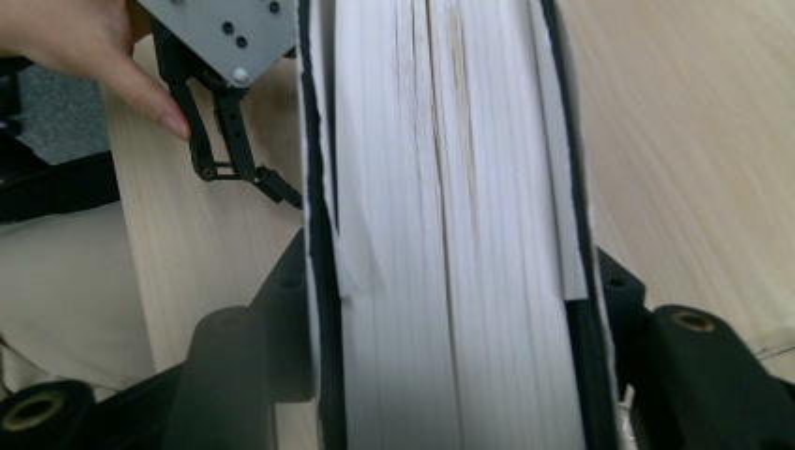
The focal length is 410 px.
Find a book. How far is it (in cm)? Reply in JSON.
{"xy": [449, 201], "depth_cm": 7.1}
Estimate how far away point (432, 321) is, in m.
0.068
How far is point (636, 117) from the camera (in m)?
0.290
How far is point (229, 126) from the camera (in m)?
0.231
